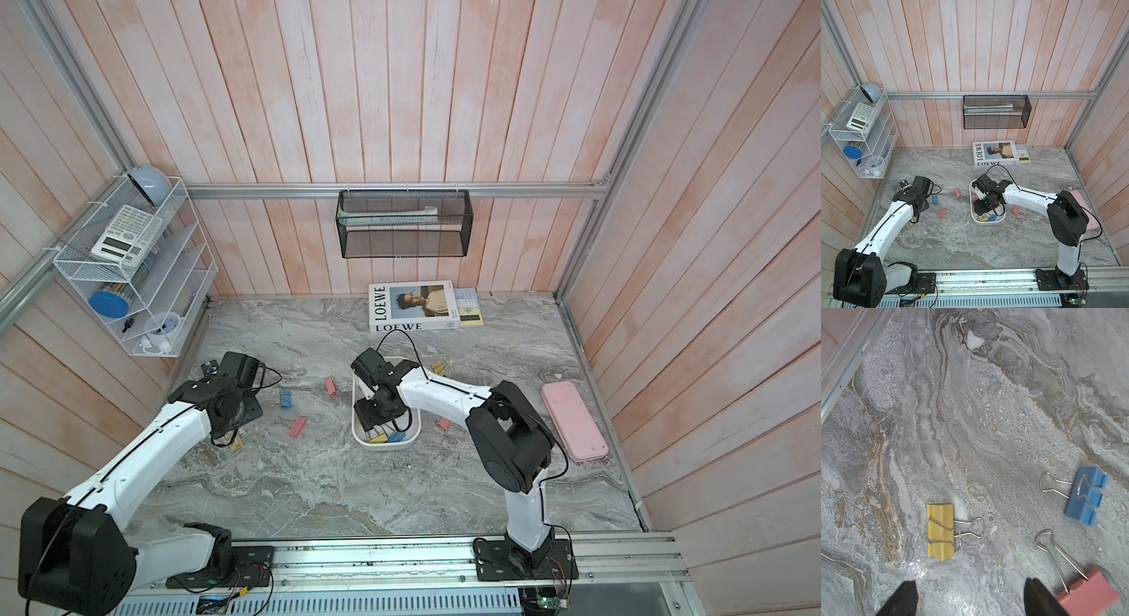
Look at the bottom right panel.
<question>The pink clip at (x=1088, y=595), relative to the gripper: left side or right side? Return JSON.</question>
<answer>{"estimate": "right"}</answer>
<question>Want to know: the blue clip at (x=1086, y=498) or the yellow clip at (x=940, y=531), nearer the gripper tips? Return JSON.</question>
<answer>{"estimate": "yellow clip"}</answer>
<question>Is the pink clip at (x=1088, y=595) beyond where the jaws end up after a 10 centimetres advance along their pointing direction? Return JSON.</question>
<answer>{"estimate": false}</answer>
